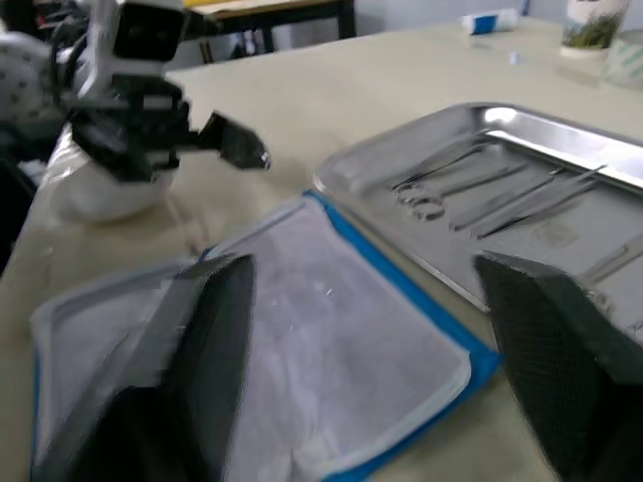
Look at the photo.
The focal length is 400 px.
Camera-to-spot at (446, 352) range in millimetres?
185

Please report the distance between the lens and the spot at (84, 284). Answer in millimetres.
256

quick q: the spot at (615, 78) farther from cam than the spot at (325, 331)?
Yes.

